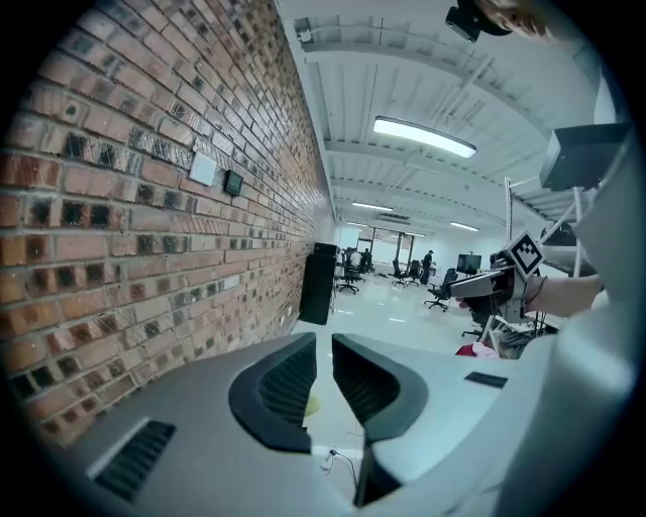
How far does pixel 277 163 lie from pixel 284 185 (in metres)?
0.208

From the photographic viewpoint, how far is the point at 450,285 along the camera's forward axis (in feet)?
0.799

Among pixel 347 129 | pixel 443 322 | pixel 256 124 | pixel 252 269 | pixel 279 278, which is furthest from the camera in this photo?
pixel 443 322

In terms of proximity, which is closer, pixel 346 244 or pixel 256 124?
pixel 256 124

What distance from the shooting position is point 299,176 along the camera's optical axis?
1385mm

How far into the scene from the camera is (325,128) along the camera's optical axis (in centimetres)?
205.3

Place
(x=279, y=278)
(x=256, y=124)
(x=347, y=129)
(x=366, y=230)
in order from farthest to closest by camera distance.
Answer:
(x=366, y=230), (x=347, y=129), (x=279, y=278), (x=256, y=124)

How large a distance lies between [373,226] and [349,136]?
3.564 meters

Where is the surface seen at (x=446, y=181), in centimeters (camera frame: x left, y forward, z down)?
(-286.5, 271.4, -179.5)

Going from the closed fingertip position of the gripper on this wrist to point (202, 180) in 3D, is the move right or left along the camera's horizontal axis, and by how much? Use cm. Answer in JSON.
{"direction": "left", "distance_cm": 43.0}

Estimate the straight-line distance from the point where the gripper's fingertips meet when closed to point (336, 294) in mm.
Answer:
4202

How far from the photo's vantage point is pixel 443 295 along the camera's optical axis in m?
3.549

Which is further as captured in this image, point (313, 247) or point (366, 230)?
point (366, 230)

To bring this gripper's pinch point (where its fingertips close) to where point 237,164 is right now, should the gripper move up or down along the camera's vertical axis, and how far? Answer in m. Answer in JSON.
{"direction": "up", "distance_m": 0.477}

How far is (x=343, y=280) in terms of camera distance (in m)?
5.363

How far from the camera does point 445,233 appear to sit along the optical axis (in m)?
4.932

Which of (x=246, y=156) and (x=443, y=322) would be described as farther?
(x=443, y=322)

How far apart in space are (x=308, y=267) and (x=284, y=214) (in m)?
1.324

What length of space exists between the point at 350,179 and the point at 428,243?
4.013 meters

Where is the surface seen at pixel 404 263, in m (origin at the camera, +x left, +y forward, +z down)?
(-3.164, 5.502, 0.184)

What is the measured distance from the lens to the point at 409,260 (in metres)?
5.506

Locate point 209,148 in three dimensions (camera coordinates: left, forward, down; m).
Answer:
(0.408, 0.396, -0.394)

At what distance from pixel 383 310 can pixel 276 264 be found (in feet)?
10.498

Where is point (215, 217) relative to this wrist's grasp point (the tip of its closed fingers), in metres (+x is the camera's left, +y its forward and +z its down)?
(0.438, 0.411, -0.217)

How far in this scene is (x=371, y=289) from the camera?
5169 millimetres

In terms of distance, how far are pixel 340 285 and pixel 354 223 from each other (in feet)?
7.569

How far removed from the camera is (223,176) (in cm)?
50.6
